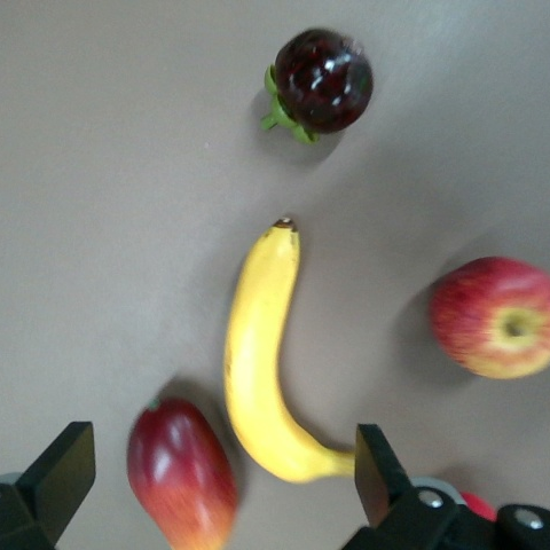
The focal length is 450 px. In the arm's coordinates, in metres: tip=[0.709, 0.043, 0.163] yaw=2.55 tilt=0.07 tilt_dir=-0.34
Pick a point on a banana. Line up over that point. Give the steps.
Banana: pixel (256, 367)
Where the gripper would land: (251, 354)
Error right in the picture ~ 0.003 m
Error up in the picture ~ -0.008 m
Picture right, in the arm's axes = (cos(yaw), sin(yaw)) = (cos(2.55), sin(2.55)) = (-0.830, 0.558)
Picture up, in the arm's axes = (-sin(yaw), cos(yaw)) = (-0.558, -0.830)
Move = error right * picture right + error up * picture up = 0.003 * (-0.830, 0.558) + (-0.008) * (-0.558, -0.830) = (0.002, 0.008) m
New position = tip + move = (0.709, 0.043) + (0.002, 0.008) = (0.711, 0.051) m
Length of the move = sqrt(0.002**2 + 0.008**2) = 0.008 m
Lined up to begin with (within 0.02 m)? 0.008 < 0.02, so yes
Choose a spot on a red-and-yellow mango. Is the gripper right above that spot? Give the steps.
Red-and-yellow mango: pixel (181, 473)
Where the gripper would land: (251, 354)
Error right in the picture ~ -0.047 m
Error up in the picture ~ -0.077 m
Picture right, in the arm's axes = (cos(yaw), sin(yaw)) = (cos(2.55), sin(2.55)) = (-0.830, 0.558)
Picture up, in the arm's axes = (-sin(yaw), cos(yaw)) = (-0.558, -0.830)
Move = error right * picture right + error up * picture up = -0.047 * (-0.830, 0.558) + (-0.077) * (-0.558, -0.830) = (0.082, 0.038) m
New position = tip + move = (0.709, 0.043) + (0.082, 0.038) = (0.791, 0.081) m
Length of the move = sqrt(0.082**2 + 0.038**2) = 0.090 m
Lined up (within 0.02 m)? 0.090 >= 0.02, so no
